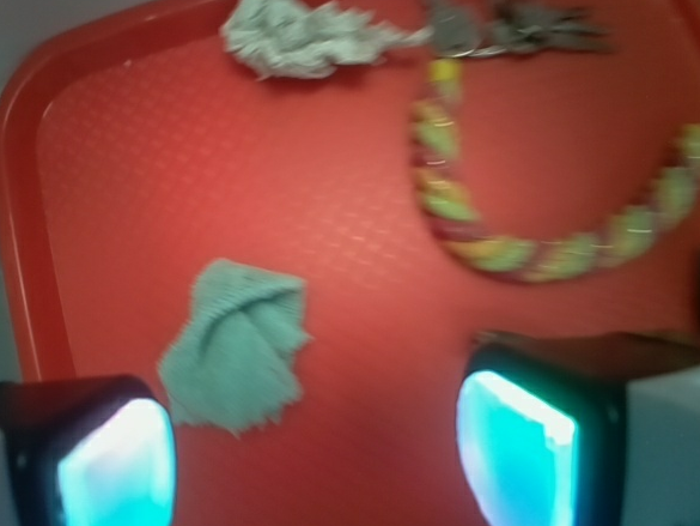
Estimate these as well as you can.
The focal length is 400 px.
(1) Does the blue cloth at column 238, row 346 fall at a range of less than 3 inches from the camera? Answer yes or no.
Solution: no
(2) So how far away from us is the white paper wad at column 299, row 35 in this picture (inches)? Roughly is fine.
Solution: The white paper wad at column 299, row 35 sits about 6 inches away.
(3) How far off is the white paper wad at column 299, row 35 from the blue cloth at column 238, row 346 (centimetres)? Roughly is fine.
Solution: Straight line: 13 centimetres.
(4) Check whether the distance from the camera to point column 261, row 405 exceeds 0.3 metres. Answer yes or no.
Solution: no
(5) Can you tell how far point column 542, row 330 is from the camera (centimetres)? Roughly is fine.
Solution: 18 centimetres from the camera.
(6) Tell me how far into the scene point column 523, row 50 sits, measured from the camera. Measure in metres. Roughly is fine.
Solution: Depth: 0.19 metres.
